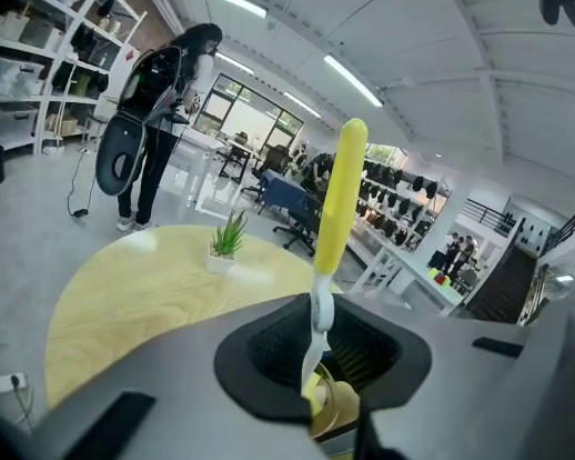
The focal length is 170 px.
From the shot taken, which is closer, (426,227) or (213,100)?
(426,227)

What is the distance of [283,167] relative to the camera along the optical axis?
336.2 cm

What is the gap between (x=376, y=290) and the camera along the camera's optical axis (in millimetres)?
1849

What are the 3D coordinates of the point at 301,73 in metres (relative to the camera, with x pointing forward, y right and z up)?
(2.902, 0.195, 3.556)

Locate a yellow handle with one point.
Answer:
[342, 182]

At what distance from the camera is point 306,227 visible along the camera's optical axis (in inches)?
81.98

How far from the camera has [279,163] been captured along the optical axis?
10.954 ft

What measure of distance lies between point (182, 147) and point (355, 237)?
359.6cm

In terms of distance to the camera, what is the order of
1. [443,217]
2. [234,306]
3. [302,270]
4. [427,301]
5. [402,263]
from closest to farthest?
[234,306], [302,270], [402,263], [443,217], [427,301]

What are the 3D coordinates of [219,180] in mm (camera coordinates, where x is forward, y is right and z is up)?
(3119, -1346, 937)

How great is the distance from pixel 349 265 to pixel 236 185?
2.699 meters

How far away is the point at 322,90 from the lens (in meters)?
3.202

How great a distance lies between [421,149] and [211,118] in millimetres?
6102

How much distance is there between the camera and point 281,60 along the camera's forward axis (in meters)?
2.669

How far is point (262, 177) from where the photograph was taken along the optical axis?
2853 mm

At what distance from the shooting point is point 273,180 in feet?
7.804

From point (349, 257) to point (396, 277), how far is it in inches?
35.86

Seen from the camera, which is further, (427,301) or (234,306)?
(427,301)
